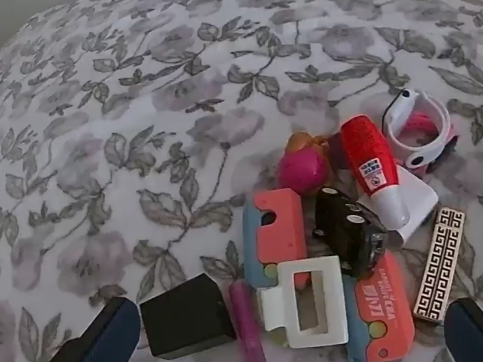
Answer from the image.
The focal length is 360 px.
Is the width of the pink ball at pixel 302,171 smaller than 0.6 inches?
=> No
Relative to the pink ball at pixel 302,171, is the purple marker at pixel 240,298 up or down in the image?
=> Down
